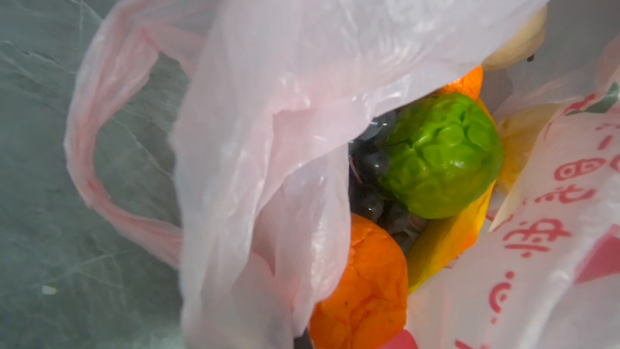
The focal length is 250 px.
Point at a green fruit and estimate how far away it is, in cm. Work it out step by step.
Location: (444, 147)
Opposite edges: (400, 200), (481, 109)
Span in the image = sqrt((481 - 400)^2 + (200 - 109)^2) = 122 px
Real span: about 6.6 cm
Depth = focal length * real span / span in the image = 250 * 6.6 / 122 = 13.5 cm
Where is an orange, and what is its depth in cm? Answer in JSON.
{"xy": [358, 318], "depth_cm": 10.8}
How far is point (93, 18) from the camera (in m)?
0.138
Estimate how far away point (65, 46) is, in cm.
13.1
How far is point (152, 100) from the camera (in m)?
0.141
